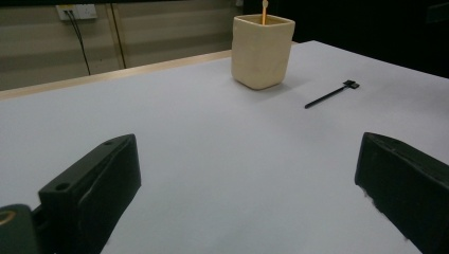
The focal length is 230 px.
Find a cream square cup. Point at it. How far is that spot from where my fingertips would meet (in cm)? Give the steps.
Where the fingertips would meet: pixel (244, 142), depth ≈ 11.4 cm
Cream square cup: pixel (261, 41), depth ≈ 35.5 cm
Ahead = object depth - fingertip depth = 35.5 - 11.4 = 24.1 cm
Right of the fingertips ≈ 4.6 cm
Down from the fingertips ≈ -13.9 cm
Straight-line distance = √(ahead² + right² + down²) = √(24.1² + 4.6² + (-13.9)²) = 28.2 cm
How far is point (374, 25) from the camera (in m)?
0.887
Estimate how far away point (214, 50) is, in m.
1.809
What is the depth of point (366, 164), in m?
0.087
